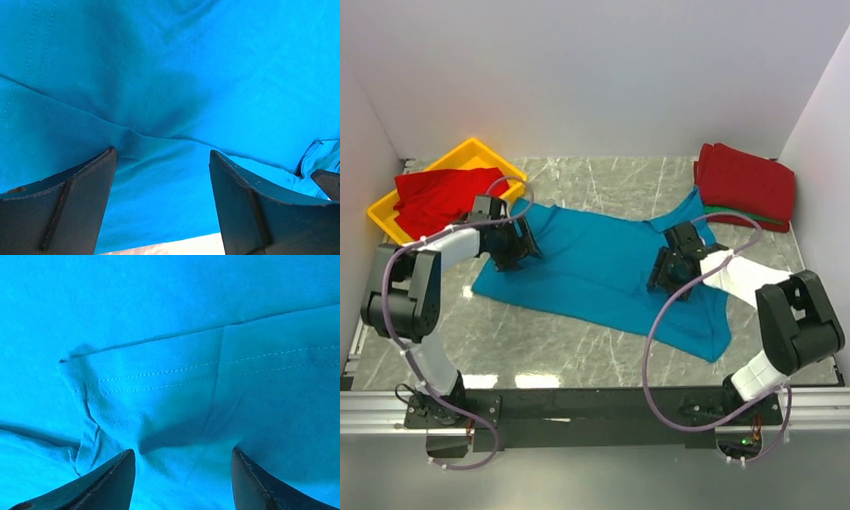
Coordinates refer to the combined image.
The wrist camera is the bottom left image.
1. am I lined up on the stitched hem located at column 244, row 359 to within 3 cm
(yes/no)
No.
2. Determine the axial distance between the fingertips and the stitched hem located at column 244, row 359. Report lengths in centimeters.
Still 1.7 cm.
